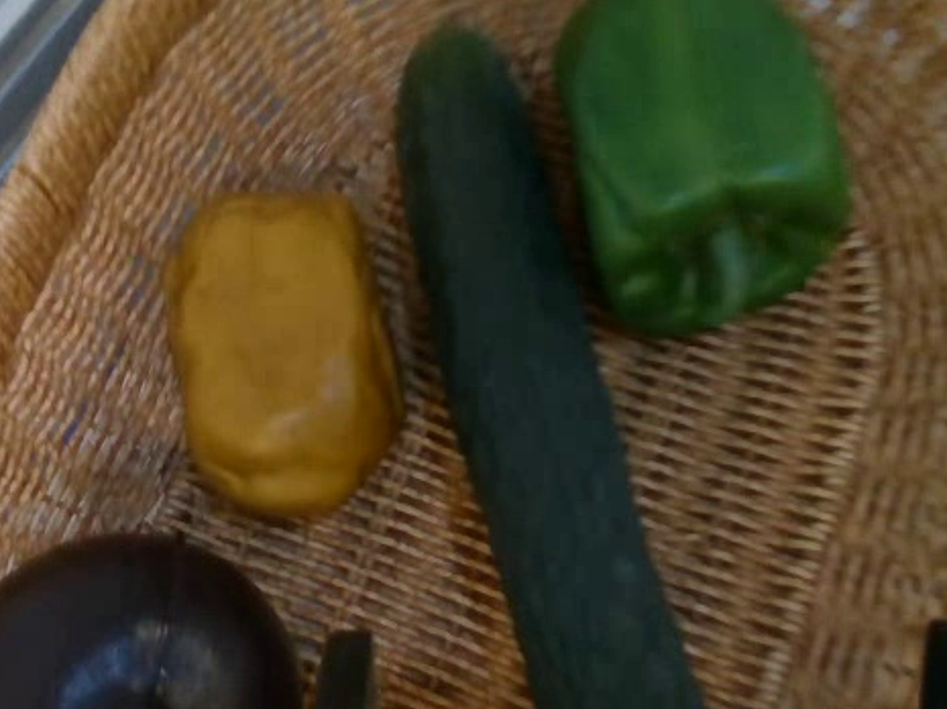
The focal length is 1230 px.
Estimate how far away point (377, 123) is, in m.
0.368
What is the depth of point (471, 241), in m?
0.301
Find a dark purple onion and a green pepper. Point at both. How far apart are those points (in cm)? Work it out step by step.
Dark purple onion: at (110, 677), depth ≈ 26.7 cm
Green pepper: at (703, 145), depth ≈ 29.2 cm
Gap across the image ≈ 18.1 cm
Depth gap = 29.2 − 26.7 = 2.5 cm
Total distance = √(gap across the image² + depth gap²) = √(18.1² + 2.5²) = 18.3 cm
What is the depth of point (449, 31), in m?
0.348
